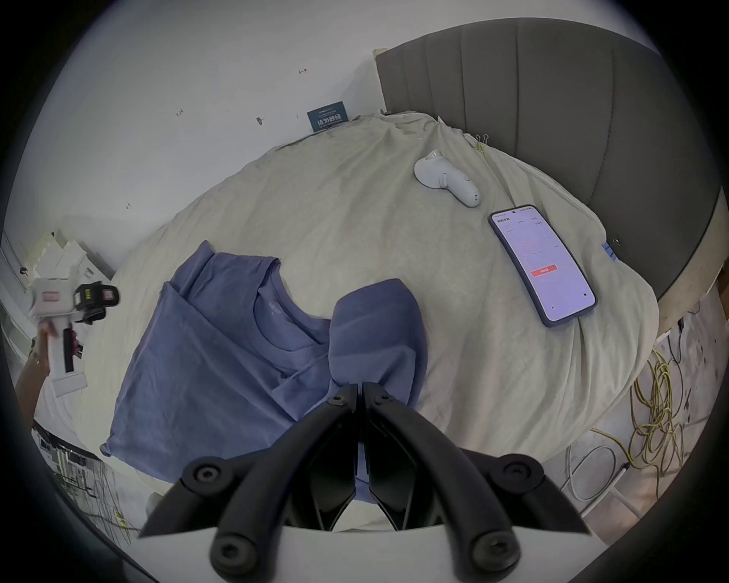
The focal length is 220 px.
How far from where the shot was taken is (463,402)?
5.90 inches

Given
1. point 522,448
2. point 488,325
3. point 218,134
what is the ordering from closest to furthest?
point 522,448 < point 488,325 < point 218,134

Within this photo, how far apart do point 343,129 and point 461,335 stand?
799 mm

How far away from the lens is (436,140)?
375 millimetres

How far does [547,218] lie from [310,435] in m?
0.34

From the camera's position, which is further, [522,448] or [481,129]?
[481,129]

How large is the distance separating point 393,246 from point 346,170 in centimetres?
24.5

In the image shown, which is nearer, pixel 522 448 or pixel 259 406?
pixel 522 448

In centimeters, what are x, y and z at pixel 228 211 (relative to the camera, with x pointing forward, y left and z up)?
(47.5, 36.2, 21.4)

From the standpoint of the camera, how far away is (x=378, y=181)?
1.113ft

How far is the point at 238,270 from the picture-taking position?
0.30 metres

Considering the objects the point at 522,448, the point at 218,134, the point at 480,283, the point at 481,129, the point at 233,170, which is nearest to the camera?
the point at 522,448

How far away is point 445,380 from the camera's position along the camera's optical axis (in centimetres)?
16.4

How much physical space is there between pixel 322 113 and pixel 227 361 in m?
1.09

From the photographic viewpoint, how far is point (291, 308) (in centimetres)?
23.5

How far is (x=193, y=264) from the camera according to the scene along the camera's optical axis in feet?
1.17

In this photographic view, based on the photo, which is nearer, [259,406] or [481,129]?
[259,406]

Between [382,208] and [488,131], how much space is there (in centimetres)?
28.5

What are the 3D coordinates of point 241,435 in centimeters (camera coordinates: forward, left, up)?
(16.9, 12.9, -15.0)

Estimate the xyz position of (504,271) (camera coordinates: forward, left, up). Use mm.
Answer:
(205, -153, 23)

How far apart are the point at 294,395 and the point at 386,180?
13.38 inches

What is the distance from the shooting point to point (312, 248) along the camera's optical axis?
29.3 centimetres

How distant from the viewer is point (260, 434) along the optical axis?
0.553 feet
